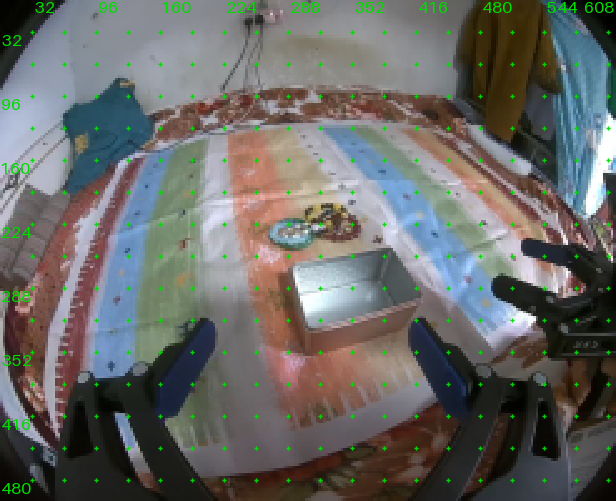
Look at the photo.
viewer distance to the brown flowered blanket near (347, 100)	35.4 inches
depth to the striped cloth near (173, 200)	17.6 inches
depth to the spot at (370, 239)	15.9 inches
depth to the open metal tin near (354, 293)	13.1 inches
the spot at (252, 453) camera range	6.9 inches
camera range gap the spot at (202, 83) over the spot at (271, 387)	21.6 inches
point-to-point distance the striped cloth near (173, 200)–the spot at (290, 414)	18.3 inches
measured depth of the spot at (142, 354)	9.2 inches
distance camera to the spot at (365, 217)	17.4 inches
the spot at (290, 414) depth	8.3 inches
